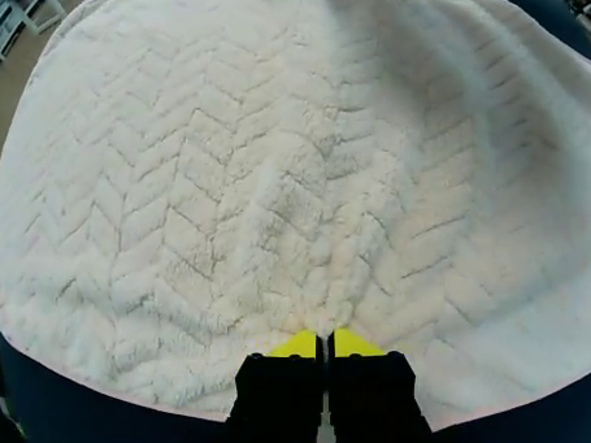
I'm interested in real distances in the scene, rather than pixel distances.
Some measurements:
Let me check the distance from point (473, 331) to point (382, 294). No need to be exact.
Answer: 5 centimeters
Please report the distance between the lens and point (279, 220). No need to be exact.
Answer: 11 centimeters
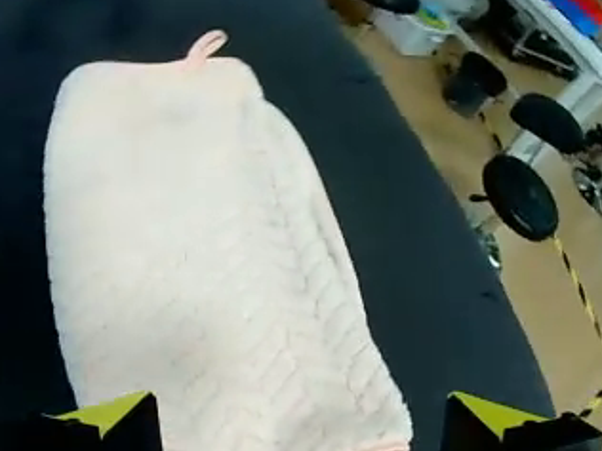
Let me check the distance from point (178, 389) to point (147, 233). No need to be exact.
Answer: 11 centimeters
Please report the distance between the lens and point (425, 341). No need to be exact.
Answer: 30 centimeters
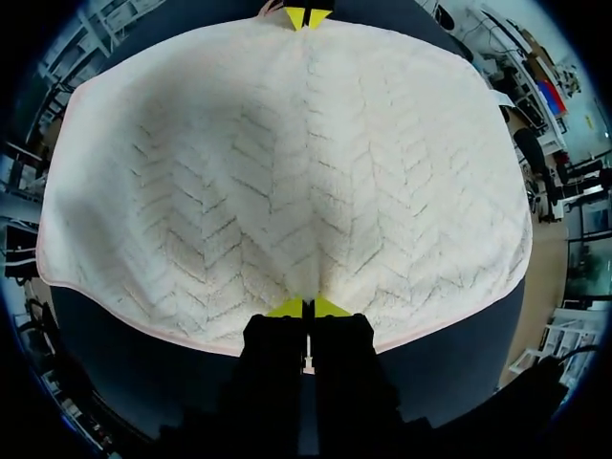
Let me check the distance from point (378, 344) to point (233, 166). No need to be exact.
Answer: 16 centimeters
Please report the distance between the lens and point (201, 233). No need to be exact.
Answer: 12 centimeters
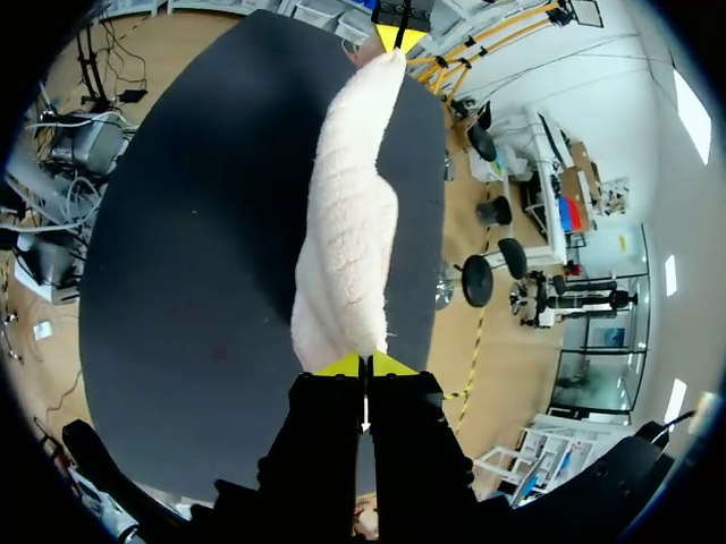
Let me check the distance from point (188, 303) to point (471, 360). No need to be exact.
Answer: 187 centimeters
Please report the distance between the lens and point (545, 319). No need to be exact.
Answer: 197 centimeters
